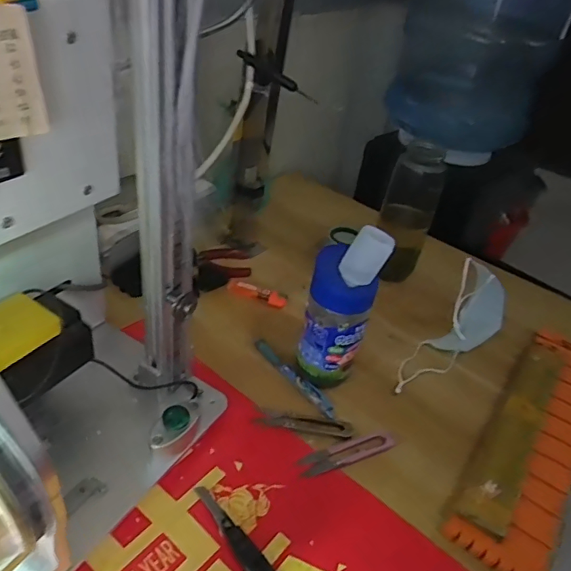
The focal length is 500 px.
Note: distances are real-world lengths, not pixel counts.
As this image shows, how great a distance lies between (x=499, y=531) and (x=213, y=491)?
0.248m

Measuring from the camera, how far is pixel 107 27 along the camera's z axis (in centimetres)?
33.8

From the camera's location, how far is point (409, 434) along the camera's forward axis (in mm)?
514

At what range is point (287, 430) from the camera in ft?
1.628

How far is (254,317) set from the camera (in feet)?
2.003

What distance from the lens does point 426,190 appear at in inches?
25.47

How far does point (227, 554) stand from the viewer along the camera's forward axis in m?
0.396

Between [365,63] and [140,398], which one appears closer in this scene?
[140,398]

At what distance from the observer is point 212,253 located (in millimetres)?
697

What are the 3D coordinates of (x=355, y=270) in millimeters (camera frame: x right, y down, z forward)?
(66, -14, 470)

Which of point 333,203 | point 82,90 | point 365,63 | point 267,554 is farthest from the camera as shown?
point 365,63

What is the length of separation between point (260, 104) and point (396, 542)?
19.22 inches

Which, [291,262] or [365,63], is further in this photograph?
[365,63]

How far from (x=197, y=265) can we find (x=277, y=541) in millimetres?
376

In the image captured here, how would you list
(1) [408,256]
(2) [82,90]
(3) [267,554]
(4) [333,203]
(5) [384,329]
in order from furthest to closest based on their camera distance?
1. (4) [333,203]
2. (1) [408,256]
3. (5) [384,329]
4. (3) [267,554]
5. (2) [82,90]

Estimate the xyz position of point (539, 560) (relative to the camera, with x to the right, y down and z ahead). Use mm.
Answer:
(212, 230, 419)

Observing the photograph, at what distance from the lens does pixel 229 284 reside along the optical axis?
653 millimetres

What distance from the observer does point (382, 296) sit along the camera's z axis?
66.7cm

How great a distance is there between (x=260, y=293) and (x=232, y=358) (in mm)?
114

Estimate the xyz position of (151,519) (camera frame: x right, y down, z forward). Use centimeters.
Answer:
(-11.0, 19.2, 41.0)

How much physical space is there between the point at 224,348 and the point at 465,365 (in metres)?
0.285

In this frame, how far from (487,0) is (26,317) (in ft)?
2.610

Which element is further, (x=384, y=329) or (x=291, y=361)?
(x=384, y=329)
